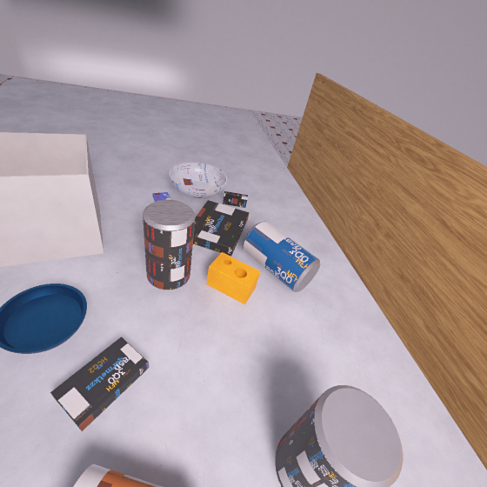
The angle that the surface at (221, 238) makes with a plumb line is 90 deg.
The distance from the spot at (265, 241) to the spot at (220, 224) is 11.4 cm.
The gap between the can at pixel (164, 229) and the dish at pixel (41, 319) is 8.3 cm.
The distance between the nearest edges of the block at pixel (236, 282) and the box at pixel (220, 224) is 4.0 cm.
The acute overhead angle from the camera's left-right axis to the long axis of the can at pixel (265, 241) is 45 deg.
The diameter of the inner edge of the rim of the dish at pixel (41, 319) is 8.9 cm.
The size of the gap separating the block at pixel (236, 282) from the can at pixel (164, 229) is 2.7 cm.
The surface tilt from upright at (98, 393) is 90 deg.
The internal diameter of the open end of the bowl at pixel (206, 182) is 12.3 cm.
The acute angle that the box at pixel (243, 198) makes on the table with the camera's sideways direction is 0 deg.
